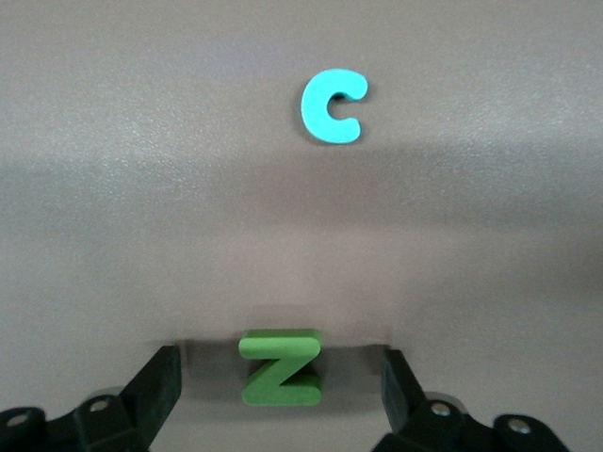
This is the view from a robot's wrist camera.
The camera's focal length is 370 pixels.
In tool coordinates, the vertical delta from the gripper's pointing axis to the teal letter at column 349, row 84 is 4.5 inches up.
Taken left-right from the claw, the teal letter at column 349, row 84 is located 1.0 inches right.
